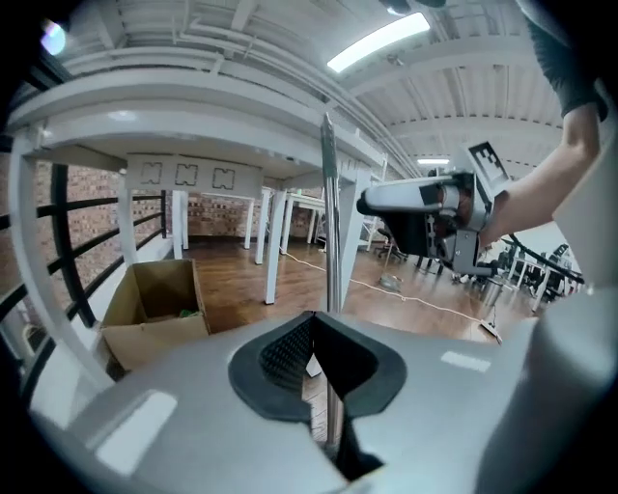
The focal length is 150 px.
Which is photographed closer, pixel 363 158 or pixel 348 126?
pixel 363 158

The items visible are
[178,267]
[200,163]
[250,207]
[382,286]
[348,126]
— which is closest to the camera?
[200,163]

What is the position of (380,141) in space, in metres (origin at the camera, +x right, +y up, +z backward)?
(1.651, 2.386, -2.764)

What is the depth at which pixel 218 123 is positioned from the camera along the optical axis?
0.466 feet

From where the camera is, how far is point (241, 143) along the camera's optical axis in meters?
0.173

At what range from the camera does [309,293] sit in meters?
1.043

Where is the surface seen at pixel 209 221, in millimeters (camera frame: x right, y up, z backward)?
(-1263, 285, -1610)

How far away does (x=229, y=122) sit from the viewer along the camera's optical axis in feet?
0.485

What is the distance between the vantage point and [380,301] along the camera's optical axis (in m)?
1.077

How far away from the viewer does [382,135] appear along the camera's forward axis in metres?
2.492

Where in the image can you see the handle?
(328,223)

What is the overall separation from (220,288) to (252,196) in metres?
0.719

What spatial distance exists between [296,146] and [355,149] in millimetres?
120

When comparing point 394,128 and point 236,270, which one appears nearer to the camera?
point 236,270

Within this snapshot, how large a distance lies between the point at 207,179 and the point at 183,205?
1.218m

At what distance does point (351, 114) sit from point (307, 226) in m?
2.270

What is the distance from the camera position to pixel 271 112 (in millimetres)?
160

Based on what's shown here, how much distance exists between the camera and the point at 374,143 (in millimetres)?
2888
